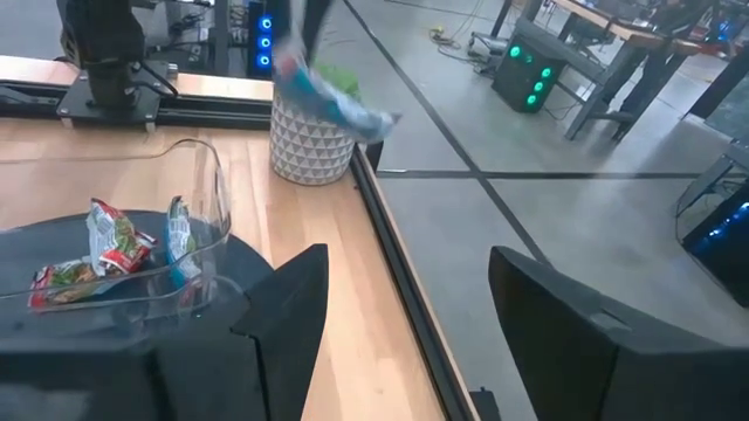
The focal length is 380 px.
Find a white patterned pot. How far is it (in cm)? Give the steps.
Pixel: (310, 144)
Edges: (271, 130), (345, 170)
Span in pixels = sqrt((345 - 271)^2 + (170 - 130)^2) = 84 px
True span ≈ 12.4 cm
Distance from the camera = focal length * true span / span in pixels = 380 * 12.4 / 84 = 56.1 cm
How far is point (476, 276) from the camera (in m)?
1.752
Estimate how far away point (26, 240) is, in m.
0.406
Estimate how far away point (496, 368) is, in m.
1.416
